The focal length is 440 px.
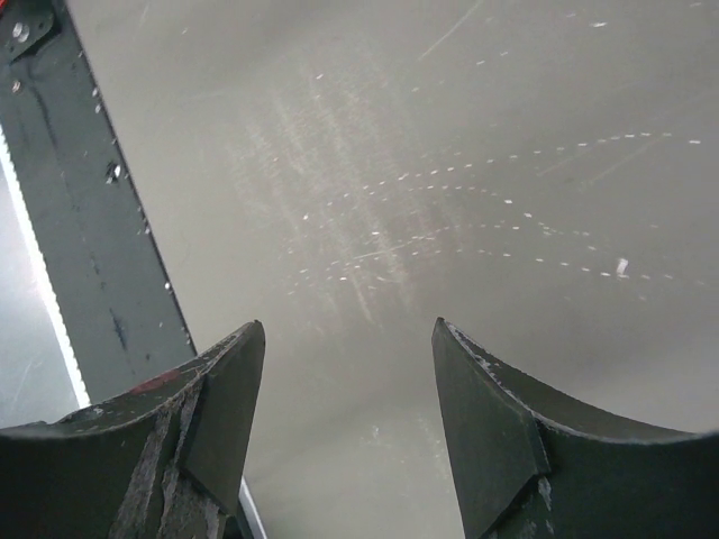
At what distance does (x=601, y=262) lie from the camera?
0.281 meters

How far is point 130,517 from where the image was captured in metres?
0.064

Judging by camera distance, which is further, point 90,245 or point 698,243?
point 90,245

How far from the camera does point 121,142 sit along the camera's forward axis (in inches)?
15.67

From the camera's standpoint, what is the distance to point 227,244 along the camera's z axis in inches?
14.21

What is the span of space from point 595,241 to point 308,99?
0.771 feet

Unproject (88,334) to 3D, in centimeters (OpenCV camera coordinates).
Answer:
(-24.2, 5.4, 38.9)

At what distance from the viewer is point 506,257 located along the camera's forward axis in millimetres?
298

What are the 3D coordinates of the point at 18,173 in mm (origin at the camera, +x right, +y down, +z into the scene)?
(-333, -98, 425)

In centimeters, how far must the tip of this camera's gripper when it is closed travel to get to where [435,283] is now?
17.2

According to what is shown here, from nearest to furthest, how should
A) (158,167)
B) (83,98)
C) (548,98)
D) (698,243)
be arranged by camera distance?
(698,243) < (548,98) < (158,167) < (83,98)

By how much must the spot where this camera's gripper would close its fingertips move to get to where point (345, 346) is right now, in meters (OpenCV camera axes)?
(-0.007, 0.034, 0.178)

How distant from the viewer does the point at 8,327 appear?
415 millimetres

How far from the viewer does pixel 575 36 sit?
0.958 feet

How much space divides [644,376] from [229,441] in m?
0.265

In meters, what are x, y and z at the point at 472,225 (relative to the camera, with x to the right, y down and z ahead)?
(0.078, -0.033, 0.305)

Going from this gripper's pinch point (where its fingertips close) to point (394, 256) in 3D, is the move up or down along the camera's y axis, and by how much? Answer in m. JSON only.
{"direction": "up", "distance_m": 0.032}

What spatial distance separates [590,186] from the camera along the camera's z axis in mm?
285

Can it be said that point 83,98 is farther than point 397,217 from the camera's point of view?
Yes

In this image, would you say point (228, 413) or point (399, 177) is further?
point (399, 177)

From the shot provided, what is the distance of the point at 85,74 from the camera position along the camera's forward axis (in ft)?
1.358

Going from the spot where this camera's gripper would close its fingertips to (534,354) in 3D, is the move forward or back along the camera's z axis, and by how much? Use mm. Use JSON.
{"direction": "forward", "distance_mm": 140}

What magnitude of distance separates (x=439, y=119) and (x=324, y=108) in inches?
3.60

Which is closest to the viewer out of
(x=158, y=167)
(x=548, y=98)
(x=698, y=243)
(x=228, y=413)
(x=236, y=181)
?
(x=228, y=413)

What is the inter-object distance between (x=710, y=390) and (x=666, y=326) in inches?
1.71

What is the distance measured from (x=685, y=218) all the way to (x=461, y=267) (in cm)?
13.9

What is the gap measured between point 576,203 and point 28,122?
49.7 cm
